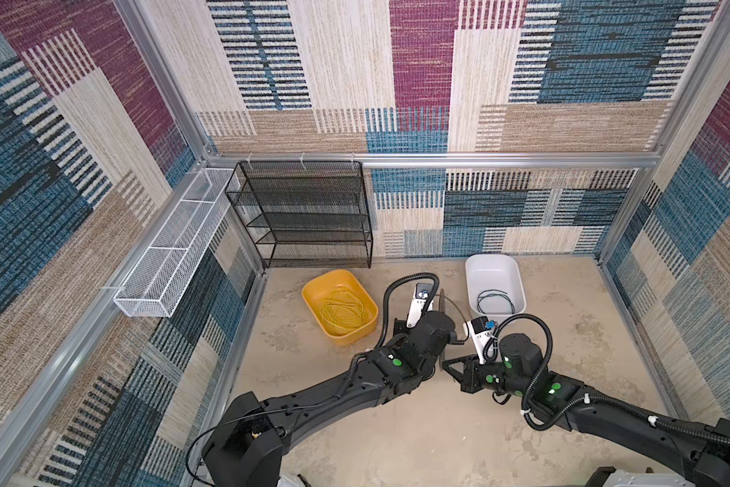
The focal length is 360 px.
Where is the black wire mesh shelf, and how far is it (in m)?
(297, 213), 1.126 m
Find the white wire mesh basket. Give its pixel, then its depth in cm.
(158, 283), 71.7 cm
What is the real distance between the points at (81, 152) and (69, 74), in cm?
12.1
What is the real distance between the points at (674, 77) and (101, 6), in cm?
120.9
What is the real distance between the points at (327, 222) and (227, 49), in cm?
49.6
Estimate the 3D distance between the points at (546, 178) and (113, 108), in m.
1.036
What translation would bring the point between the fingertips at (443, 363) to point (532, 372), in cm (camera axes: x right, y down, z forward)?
14.0, -1.9, -17.6
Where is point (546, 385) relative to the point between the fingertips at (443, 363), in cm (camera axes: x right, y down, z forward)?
17.1, 0.7, -15.7
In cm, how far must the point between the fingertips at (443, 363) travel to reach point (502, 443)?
25.2
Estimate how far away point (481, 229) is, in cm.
120.1
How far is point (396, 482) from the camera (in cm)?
79.0
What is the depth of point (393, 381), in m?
0.556
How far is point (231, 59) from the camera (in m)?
0.791
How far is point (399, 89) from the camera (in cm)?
84.8
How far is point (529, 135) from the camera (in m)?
0.952
